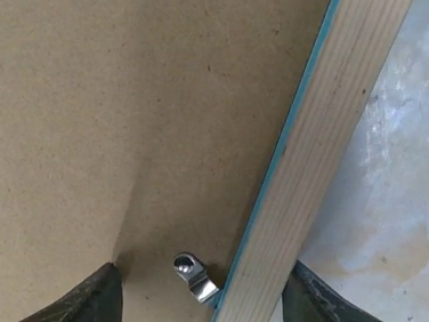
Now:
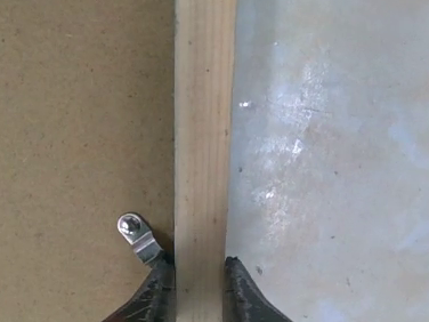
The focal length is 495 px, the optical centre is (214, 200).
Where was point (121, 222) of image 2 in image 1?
moved
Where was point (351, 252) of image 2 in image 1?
out of view
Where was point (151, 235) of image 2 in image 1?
moved
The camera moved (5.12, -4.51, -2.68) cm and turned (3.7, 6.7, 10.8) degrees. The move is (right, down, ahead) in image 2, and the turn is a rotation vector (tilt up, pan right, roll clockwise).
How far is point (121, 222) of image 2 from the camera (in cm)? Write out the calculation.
Match in image 1: it moved, so can't triangulate
Depth by eye ≈ 15.2 cm
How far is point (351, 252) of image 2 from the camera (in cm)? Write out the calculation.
Match in image 1: out of view, so can't triangulate
Depth by eye ≈ 16.5 cm
